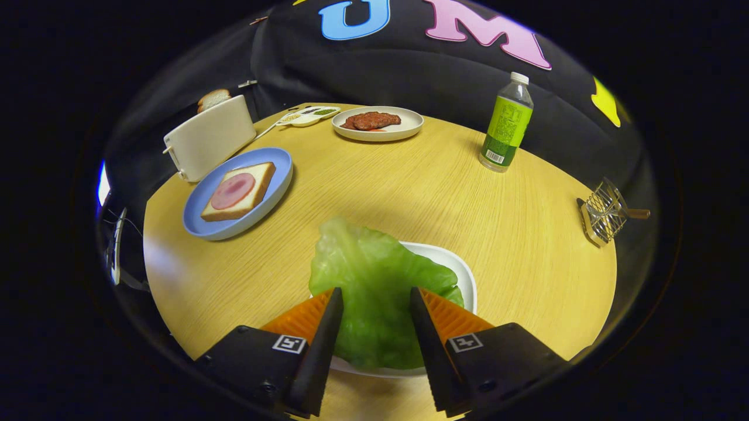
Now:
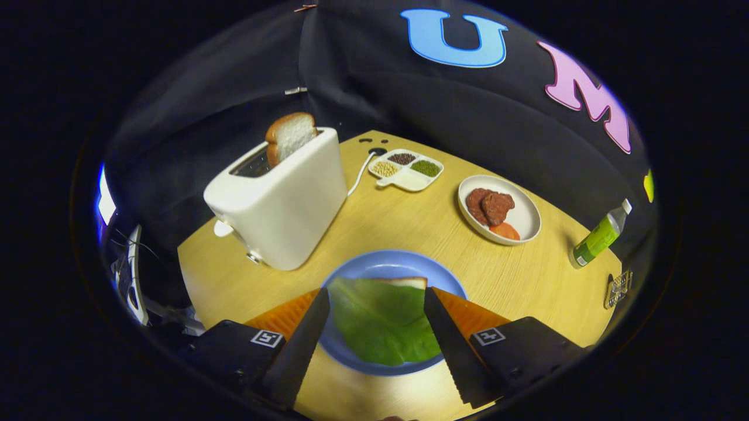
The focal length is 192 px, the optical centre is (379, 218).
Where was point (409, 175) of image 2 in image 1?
[305, 117]
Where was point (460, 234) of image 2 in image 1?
[327, 143]
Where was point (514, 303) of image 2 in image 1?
[361, 182]
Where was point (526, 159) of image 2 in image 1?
[427, 92]
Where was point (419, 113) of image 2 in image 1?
[335, 80]
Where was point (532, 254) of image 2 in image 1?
[408, 150]
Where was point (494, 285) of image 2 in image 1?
[340, 169]
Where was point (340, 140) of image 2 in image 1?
hidden
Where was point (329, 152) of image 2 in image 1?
[236, 106]
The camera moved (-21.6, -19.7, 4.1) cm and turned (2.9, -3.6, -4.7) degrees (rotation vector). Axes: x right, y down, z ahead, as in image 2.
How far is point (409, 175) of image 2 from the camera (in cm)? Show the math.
Same point in image 1: (305, 117)
Lens distortion: too large to triangulate
Depth by eye: about 42.2 cm
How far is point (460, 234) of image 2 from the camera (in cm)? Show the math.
Same point in image 1: (327, 143)
Lens distortion: too large to triangulate
Depth by eye: about 32.7 cm
